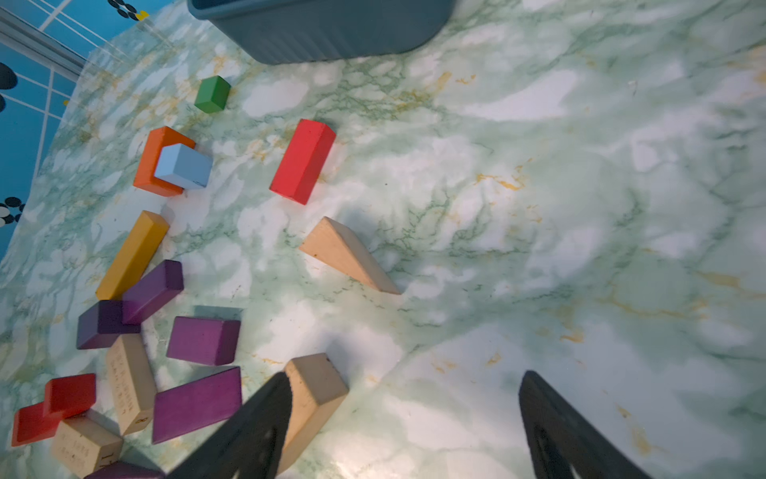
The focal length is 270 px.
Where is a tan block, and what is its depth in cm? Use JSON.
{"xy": [129, 371], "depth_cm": 21.9}
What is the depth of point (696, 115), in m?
0.133
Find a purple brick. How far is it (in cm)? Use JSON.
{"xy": [206, 401], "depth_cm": 18.3}
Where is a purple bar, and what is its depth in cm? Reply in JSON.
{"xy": [203, 340], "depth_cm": 19.3}
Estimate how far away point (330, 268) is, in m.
0.186
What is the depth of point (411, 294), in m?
0.161
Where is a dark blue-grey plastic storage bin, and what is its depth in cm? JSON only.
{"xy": [283, 30], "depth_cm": 21.5}
